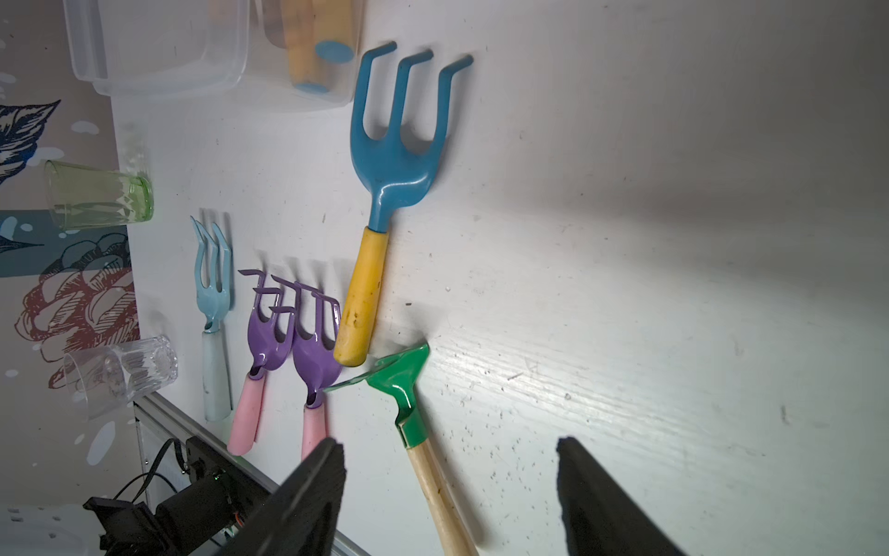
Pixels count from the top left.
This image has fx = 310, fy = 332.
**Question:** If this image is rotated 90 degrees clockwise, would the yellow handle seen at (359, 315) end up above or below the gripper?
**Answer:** above

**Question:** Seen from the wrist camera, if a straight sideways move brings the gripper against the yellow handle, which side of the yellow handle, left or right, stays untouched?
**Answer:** left

